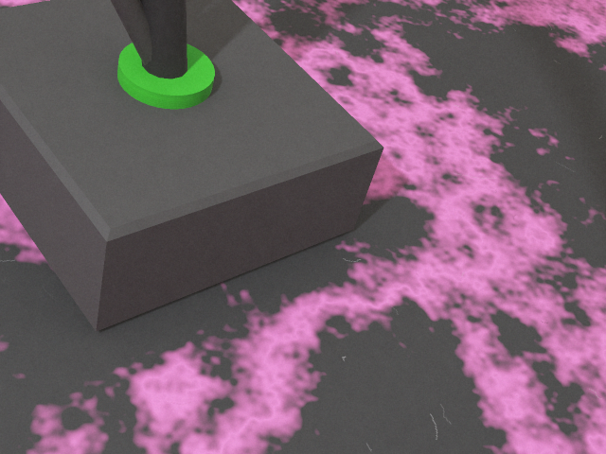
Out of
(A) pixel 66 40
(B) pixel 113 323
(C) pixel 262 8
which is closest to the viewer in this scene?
(B) pixel 113 323

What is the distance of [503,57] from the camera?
0.418m

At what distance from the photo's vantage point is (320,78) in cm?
37.4

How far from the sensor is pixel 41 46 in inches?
11.08

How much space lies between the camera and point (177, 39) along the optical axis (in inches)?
10.59

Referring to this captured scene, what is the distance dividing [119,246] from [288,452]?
7.0 centimetres

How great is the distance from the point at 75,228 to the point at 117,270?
0.016 metres

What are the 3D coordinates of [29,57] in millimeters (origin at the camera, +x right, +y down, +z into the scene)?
(-80, -50, 277)

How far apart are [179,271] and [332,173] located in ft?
0.178

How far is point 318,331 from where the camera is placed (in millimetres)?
280

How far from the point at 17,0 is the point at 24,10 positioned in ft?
0.260

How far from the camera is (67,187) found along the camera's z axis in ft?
0.802

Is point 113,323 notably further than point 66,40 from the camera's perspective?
No

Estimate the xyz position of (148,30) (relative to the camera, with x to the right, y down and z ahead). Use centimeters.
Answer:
(-4.4, -5.6, 26.6)

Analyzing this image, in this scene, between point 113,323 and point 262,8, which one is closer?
point 113,323

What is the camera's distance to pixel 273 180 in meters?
0.264

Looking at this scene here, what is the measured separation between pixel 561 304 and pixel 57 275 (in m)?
0.163

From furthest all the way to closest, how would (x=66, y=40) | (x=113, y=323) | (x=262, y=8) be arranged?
(x=262, y=8) > (x=66, y=40) > (x=113, y=323)

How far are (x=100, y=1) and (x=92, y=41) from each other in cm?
2.3

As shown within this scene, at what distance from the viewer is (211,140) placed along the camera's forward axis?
268mm

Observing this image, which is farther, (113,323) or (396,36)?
(396,36)

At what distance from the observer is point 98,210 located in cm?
23.9

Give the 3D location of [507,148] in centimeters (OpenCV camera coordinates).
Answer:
(8.0, -3.1, 36.9)
